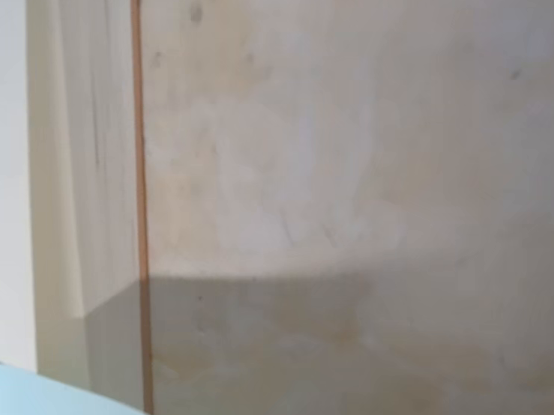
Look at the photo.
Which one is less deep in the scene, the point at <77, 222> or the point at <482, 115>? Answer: That would be the point at <482, 115>.
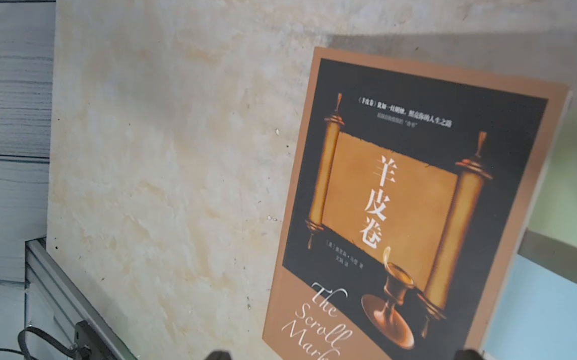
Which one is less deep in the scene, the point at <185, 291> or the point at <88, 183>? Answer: That would be the point at <185, 291>.
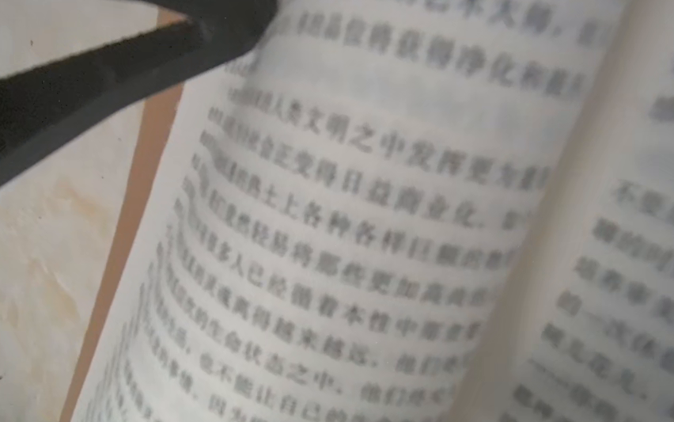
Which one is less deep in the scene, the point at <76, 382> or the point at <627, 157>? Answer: That would be the point at <627, 157>.
